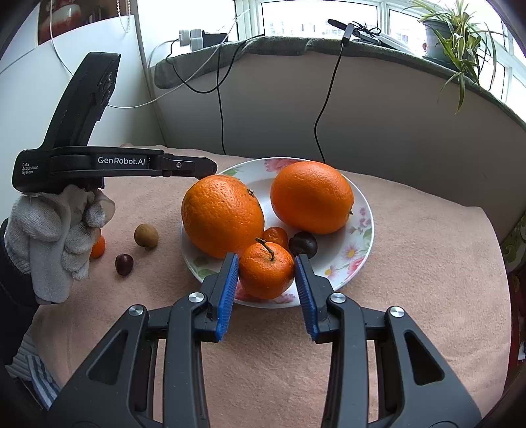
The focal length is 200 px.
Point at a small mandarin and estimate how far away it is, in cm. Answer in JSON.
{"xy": [266, 272], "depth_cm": 11.0}
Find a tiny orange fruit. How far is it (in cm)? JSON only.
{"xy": [275, 236], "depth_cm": 16.8}
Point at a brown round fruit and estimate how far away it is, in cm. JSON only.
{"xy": [147, 235], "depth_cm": 18.9}
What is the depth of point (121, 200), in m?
0.27
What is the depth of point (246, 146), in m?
0.46
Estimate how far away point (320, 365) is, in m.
0.11
